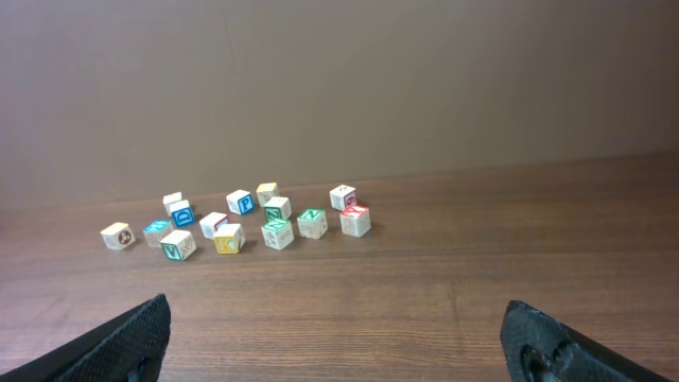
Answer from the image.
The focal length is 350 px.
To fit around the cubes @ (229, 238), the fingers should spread 4.1 centimeters.
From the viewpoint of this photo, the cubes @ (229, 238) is 46.3 centimeters away.
